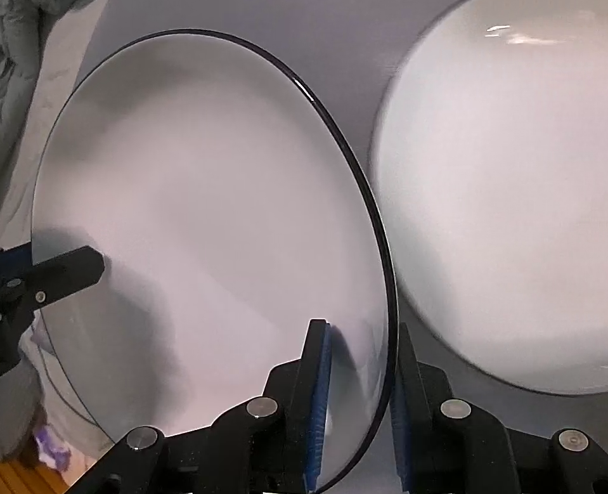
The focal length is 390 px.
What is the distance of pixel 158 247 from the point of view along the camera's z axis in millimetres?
160

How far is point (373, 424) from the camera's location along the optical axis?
0.11m

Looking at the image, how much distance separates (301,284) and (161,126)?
8.1cm

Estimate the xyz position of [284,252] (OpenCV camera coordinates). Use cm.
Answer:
(-0.6, 0.2, 13.2)

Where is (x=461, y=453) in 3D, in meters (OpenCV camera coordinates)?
(0.030, 0.041, 0.065)

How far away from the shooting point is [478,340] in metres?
0.13

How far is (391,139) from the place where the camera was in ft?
0.46

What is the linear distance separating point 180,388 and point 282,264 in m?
0.08

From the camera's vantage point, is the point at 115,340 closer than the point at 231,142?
No

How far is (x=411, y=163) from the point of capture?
0.15 metres

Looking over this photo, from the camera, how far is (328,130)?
0.10m

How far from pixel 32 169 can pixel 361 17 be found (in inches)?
35.55

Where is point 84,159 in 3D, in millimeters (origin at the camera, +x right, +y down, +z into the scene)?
(-97, -37, 149)

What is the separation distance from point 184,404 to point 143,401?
2.3 cm

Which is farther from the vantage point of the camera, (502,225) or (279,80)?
(502,225)

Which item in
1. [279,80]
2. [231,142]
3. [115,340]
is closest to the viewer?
[279,80]

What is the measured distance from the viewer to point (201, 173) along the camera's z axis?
142mm

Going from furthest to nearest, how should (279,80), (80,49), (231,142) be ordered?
(80,49), (231,142), (279,80)

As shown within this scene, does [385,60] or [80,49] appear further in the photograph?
[80,49]

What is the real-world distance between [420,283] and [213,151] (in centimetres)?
9.0

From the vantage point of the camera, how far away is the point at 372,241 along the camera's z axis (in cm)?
10.4

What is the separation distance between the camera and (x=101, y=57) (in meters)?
0.27

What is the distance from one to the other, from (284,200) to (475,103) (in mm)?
89
